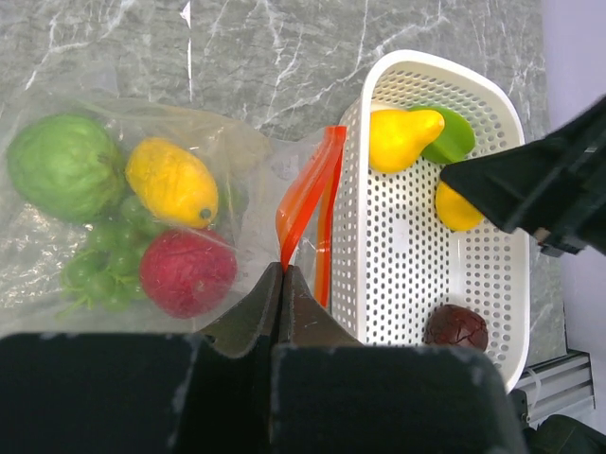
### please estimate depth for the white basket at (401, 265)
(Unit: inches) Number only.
17.4

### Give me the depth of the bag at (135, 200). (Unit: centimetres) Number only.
28.2

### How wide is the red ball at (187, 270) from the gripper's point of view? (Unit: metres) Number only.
0.070

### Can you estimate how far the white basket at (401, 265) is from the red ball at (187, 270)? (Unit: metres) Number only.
0.270

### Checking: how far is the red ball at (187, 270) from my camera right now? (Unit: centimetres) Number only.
25.9

